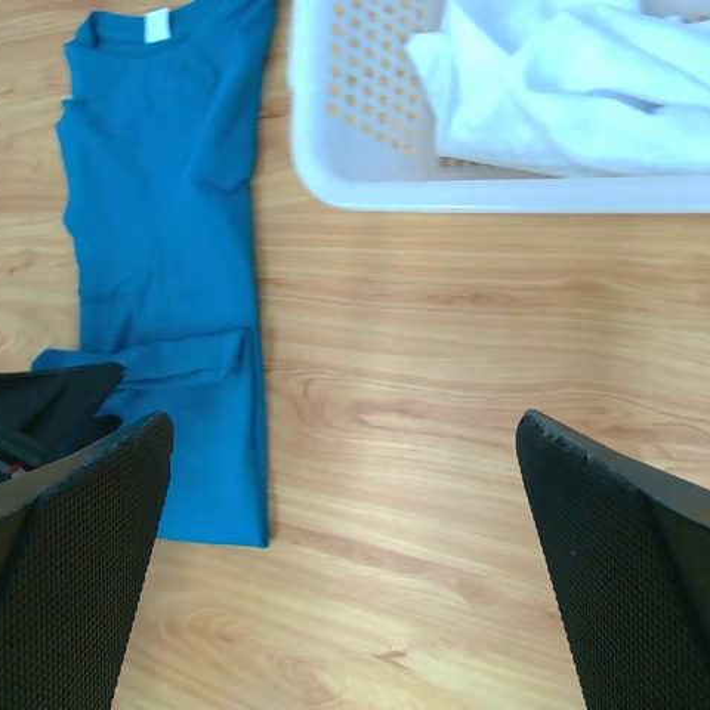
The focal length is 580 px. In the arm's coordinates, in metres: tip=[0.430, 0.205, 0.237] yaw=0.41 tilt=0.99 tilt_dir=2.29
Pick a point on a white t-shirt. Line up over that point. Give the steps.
White t-shirt: at (593, 89)
Where the gripper would land: (505, 403)
Gap right in the image ≈ 0.058 m
Gap up in the image ≈ 0.147 m
Image right, in the arm's axes = (cos(yaw), sin(yaw)) = (cos(0.41), sin(0.41)) = (0.917, 0.399)
Image up, in the arm's axes = (-sin(yaw), cos(yaw)) = (-0.399, 0.917)
Move = gap right · image right + gap up · image up = 0.058 · (0.917, 0.399) + 0.147 · (-0.399, 0.917) = (-0.005, 0.158) m
Target = tip + move = (0.430, 0.205) + (-0.005, 0.158) = (0.425, 0.363) m
Distance to move = √((-0.005)² + 0.158²) = 0.158 m
Lined up already (within 0.02 m)? 0.158 ≥ 0.02, so no
